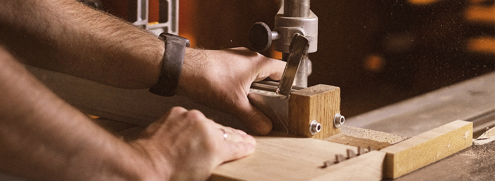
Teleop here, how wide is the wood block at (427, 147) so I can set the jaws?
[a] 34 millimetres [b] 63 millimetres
a
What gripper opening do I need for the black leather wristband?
25 millimetres
